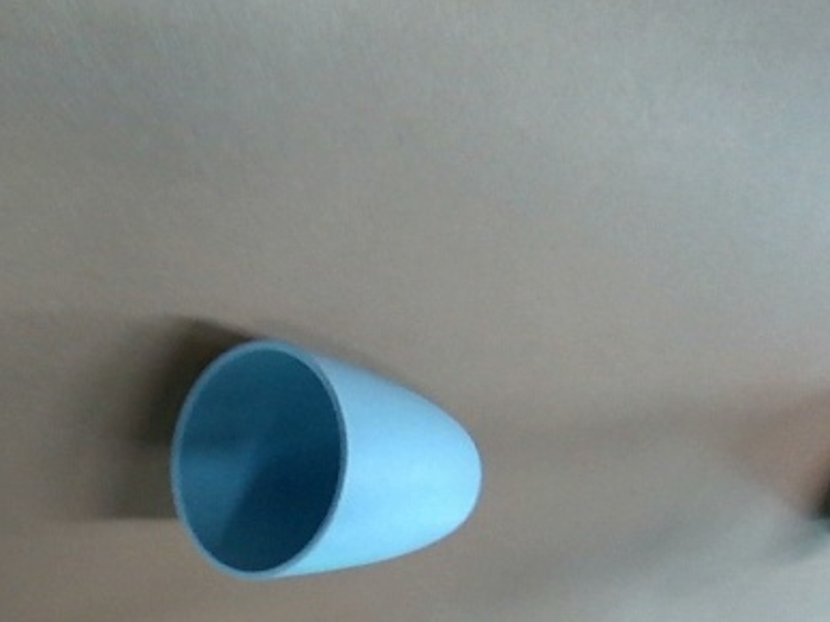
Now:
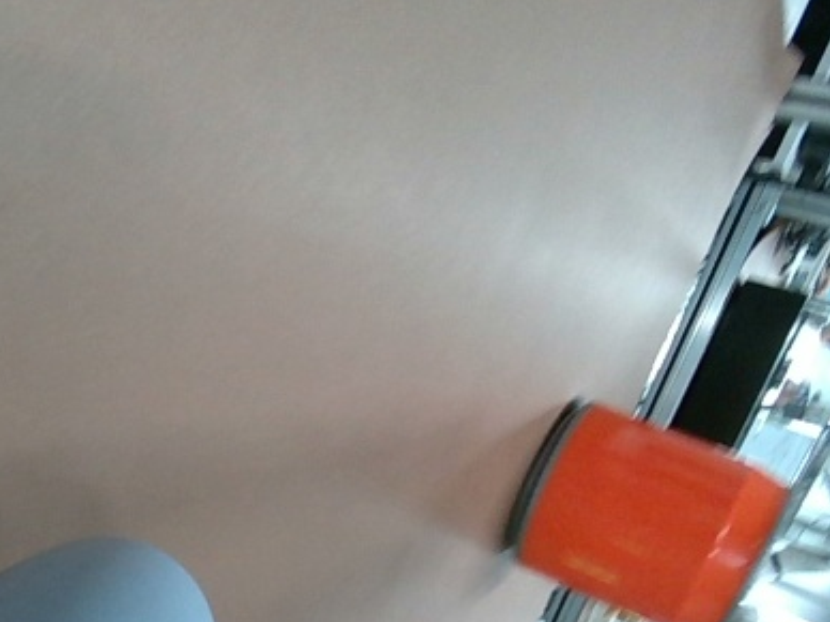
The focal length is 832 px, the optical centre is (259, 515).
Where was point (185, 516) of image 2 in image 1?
[491, 393]
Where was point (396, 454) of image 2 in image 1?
[698, 382]
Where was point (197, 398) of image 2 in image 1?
[516, 295]
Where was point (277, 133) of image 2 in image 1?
[614, 80]
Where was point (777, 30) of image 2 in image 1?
out of view
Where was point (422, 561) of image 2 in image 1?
[715, 500]
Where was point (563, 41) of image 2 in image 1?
out of view
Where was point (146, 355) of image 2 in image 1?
[481, 254]
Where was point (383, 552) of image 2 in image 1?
[673, 478]
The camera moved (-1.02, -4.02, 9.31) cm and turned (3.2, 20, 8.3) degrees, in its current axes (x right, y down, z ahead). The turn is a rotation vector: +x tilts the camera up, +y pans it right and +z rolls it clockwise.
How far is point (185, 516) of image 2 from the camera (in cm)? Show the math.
In image 1: (491, 393)
Lens distortion: small
With the camera's turn undone = (491, 393) rotated by (-3.2, -20, -8.3) degrees = (179, 433)
Disparity in y = 433 - 516 = -83 px
Pixels from centre = 433 - 515 = -82 px
Depth = (focal length × move down - pixels from centre × move ahead) / disparity = (832 × (-4.02) - (-82) × 9.31) / (-83) = (-3344.64 - (-763.42)) / (-83) = -2581.22 / (-83) = 31.1 cm
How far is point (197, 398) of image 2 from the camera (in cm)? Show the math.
In image 1: (516, 295)
Lens distortion: small
With the camera's turn undone = (516, 295) rotated by (-3.2, -20, -8.3) degrees = (188, 339)
Disparity in y = 339 - 398 = -59 px
Pixels from centre = 339 - 515 = -176 px
Depth = (focal length × move down - pixels from centre × move ahead) / disparity = (832 × (-4.02) - (-176) × 9.31) / (-59) = (-3344.64 - (-1638.56)) / (-59) = -1706.08 / (-59) = 28.9 cm
